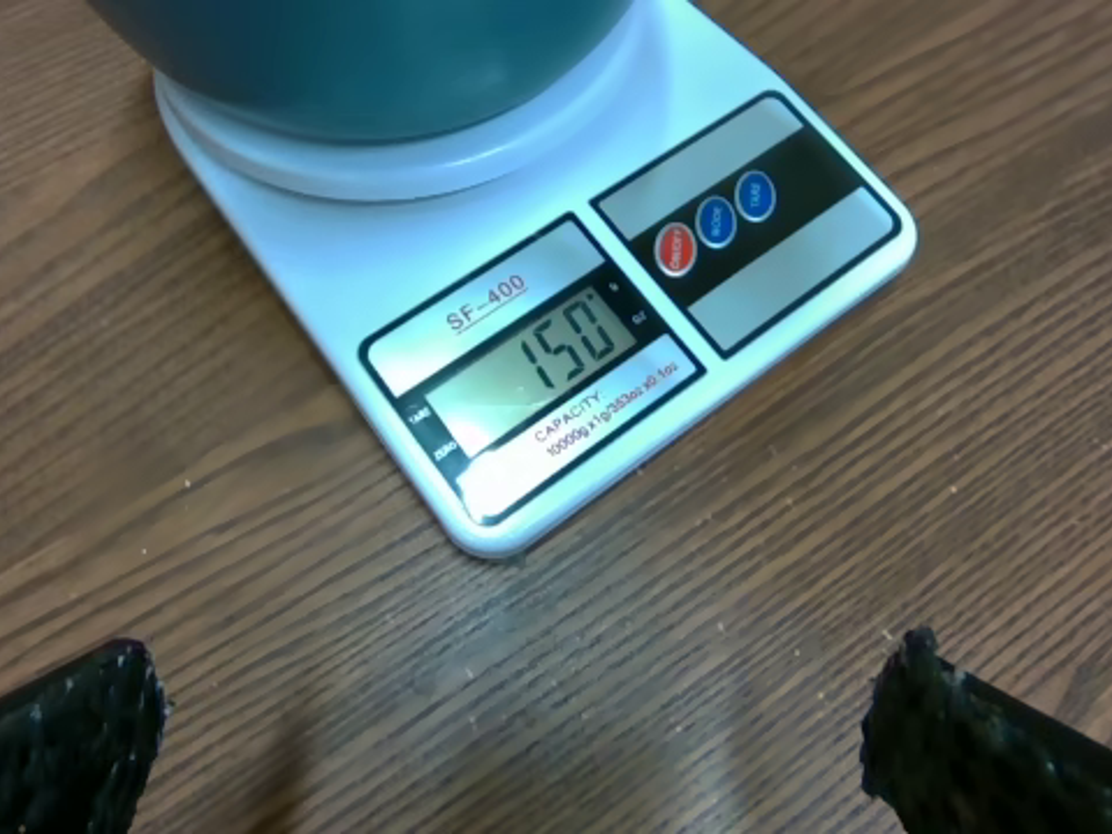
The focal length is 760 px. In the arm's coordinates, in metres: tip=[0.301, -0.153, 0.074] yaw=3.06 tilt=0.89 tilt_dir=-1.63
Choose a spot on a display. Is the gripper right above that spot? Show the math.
Display: pixel (564, 346)
Where the gripper would land: (534, 720)
Gap right in the image ~ 0.007 m
Gap up in the image ~ 0.085 m
Image right, in the arm's axes = (cos(yaw), sin(yaw)) = (cos(3.06), sin(3.06)) = (-0.997, 0.082)
Image up, in the arm's axes = (-sin(yaw), cos(yaw)) = (-0.082, -0.997)
Move = gap right * image right + gap up * image up = 0.007 * (-0.997, 0.082) + 0.085 * (-0.082, -0.997) = (-0.014, -0.084) m
Goal = tip + move = (0.301, -0.153) + (-0.014, -0.084) = (0.287, -0.237) m
Distance to move = sqrt((-0.014)**2 + (-0.084)**2) = 0.085 m
Lined up (within 0.02 m)? 0.085 >= 0.02, so no
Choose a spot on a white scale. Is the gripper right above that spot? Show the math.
White scale: pixel (550, 269)
Where the gripper would land: (534, 720)
Gap right in the image ~ 0.003 m
Gap up in the image ~ 0.106 m
Image right, in the arm's axes = (cos(yaw), sin(yaw)) = (cos(3.06), sin(3.06)) = (-0.997, 0.082)
Image up, in the arm's axes = (-sin(yaw), cos(yaw)) = (-0.082, -0.997)
Move = gap right * image right + gap up * image up = 0.003 * (-0.997, 0.082) + 0.106 * (-0.082, -0.997) = (-0.012, -0.105) m
Goal = tip + move = (0.301, -0.153) + (-0.012, -0.105) = (0.289, -0.258) m
Distance to move = sqrt((-0.012)**2 + (-0.105)**2) = 0.106 m
Lined up (within 0.02 m)? 0.106 >= 0.02, so no
